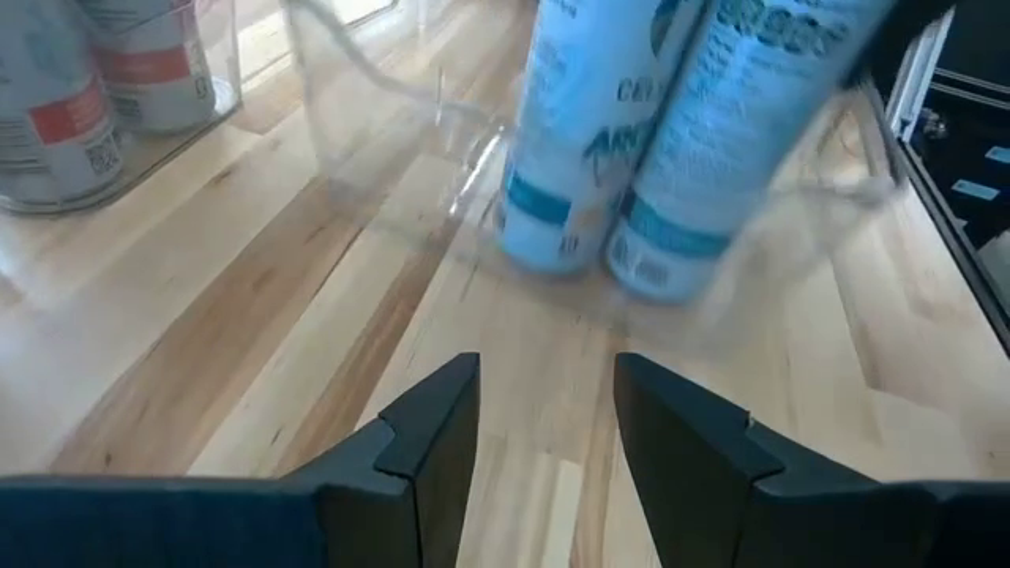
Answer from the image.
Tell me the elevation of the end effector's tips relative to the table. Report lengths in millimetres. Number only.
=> 95
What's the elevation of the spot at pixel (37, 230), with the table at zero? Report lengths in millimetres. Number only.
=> 0
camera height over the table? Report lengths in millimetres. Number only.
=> 186
